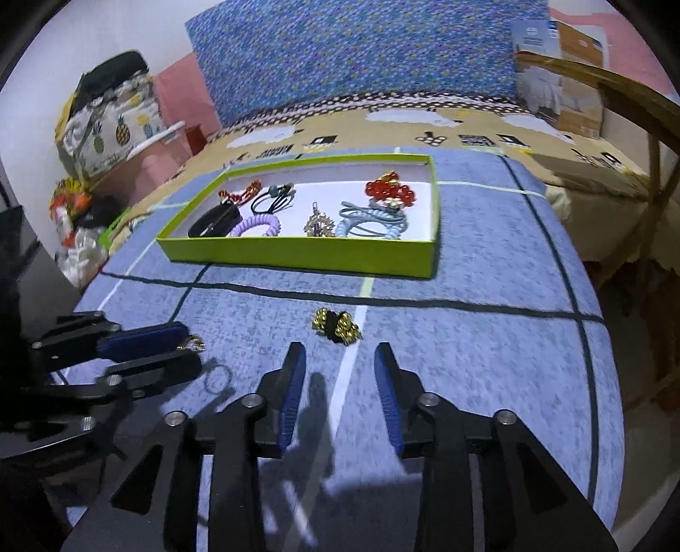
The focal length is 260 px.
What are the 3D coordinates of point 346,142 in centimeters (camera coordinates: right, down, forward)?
(2.1, -36.9, 60.9)

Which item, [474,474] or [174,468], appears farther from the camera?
[474,474]

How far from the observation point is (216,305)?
0.621ft

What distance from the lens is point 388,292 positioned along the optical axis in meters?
0.172

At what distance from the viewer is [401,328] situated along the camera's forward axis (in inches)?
5.98

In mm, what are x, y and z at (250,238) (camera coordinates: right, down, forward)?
(-67, -36, 190)

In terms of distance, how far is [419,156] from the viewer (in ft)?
0.806

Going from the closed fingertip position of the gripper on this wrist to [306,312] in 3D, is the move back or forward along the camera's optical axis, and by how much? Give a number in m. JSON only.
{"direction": "forward", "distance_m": 0.044}

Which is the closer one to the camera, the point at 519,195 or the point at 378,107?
the point at 519,195

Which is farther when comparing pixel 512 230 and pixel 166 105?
pixel 166 105

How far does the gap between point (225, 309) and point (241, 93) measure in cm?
149.8

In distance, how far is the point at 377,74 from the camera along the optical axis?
3.191 ft

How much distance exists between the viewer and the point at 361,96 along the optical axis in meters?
1.057

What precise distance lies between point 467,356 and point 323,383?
8.2 cm

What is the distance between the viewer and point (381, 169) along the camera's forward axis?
270 mm

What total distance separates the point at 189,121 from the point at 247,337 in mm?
1705

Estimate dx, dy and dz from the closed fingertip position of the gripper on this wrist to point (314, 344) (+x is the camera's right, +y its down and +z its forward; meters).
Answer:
(-0.015, -0.001, 0.027)

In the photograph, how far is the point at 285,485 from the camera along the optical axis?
10.0 cm

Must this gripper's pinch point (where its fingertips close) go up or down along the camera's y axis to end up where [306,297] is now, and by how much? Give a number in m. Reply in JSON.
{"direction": "up", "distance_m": 0.028}

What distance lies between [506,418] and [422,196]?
0.228 m

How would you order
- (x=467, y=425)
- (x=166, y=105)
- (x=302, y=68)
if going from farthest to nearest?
(x=166, y=105) → (x=302, y=68) → (x=467, y=425)

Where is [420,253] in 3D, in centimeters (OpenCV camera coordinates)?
(5.2, -2.0, 16.0)

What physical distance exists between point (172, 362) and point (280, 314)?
0.083 metres

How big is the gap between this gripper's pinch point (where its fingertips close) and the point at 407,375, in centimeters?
4.3

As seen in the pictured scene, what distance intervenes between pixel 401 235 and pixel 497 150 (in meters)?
0.500

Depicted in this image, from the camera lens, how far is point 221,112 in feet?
3.910

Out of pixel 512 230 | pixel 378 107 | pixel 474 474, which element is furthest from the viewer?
pixel 378 107
